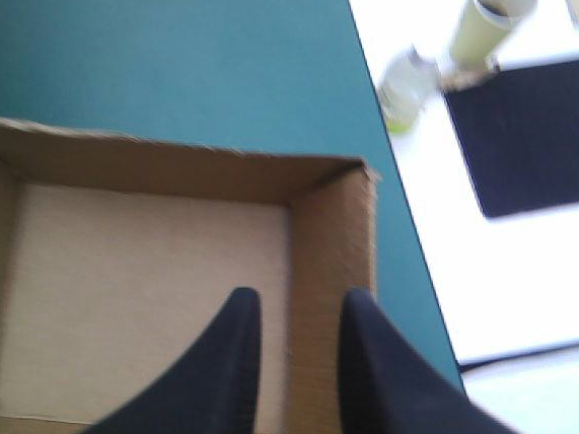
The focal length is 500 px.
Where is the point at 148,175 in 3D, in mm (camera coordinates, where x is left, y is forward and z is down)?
(104, 370, -30)

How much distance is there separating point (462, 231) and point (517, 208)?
5.7cm

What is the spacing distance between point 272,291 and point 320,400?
0.319 feet

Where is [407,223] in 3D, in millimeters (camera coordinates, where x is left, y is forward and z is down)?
(-101, 431, 6)

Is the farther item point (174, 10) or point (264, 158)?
point (174, 10)

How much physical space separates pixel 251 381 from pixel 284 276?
0.988 ft

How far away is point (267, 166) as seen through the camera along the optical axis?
33.5 centimetres

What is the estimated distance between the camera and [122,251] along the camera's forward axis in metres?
0.401

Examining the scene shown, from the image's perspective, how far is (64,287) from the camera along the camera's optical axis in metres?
0.391

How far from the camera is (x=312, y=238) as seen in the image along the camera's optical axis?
377 mm

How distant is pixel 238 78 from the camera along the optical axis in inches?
17.78

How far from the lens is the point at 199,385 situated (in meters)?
0.079

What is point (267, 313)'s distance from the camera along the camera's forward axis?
0.398m

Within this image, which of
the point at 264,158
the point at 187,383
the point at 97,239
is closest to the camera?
the point at 187,383

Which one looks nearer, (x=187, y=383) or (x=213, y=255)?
(x=187, y=383)

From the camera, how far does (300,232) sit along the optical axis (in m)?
0.396

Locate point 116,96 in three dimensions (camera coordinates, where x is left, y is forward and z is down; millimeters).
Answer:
(152, 440, -106)

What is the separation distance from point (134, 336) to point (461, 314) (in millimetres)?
266

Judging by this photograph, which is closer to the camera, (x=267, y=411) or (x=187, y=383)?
(x=187, y=383)

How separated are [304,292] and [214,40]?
0.813 feet

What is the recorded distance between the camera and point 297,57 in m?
0.461

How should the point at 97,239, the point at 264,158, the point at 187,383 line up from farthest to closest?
the point at 97,239 → the point at 264,158 → the point at 187,383

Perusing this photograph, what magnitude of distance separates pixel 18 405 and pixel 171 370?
351mm
